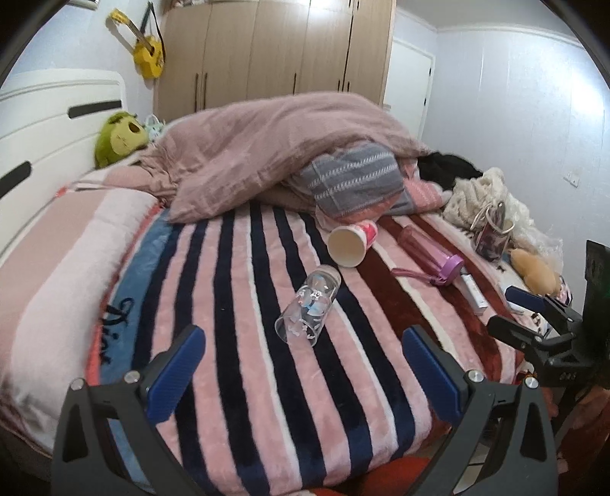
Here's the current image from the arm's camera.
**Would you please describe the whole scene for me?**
A bedroom is seen from above a bed covered with a striped blanket, with bedding heaped toward the back. A few drink containers lie on the blanket, and assorted belongings are piled along the right side. Dark gripper jaws with blue pads reach in from the bottom, and another gripper is partly visible at the right.

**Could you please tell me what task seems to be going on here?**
Possibly picking up items from a bed

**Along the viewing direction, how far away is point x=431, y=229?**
~26.1 inches

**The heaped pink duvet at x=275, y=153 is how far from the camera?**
~22.5 inches

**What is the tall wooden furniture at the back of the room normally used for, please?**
Storing clothes and belongings

